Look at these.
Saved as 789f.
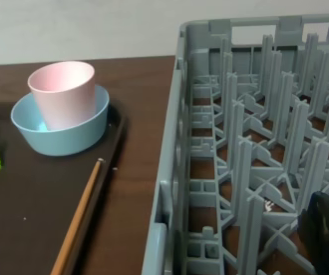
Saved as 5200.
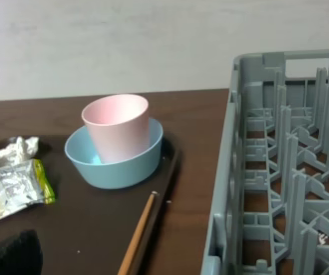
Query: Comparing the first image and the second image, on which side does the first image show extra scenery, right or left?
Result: right
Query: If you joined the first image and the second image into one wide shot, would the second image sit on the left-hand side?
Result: yes
